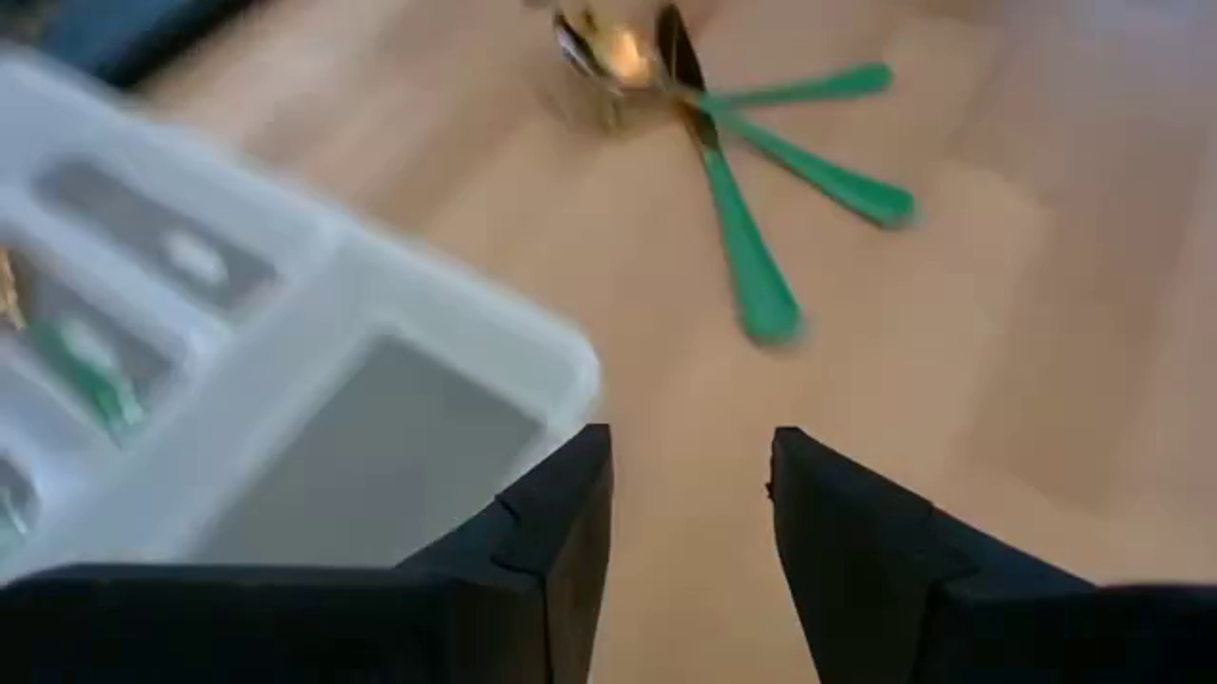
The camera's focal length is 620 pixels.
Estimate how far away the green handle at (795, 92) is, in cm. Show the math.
Physical size ≈ 8.8 cm
Opposite edges: (717, 108), (892, 74)
Size in pixels = √((892 − 717)² + (108 − 74)²) = 178 px
Distance from the camera = focal length × physical size / size in pixels = 620 × 8.8 / 178 = 30.7 cm
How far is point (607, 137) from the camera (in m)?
0.30
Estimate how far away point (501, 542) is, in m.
0.07
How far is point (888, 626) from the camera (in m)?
0.06
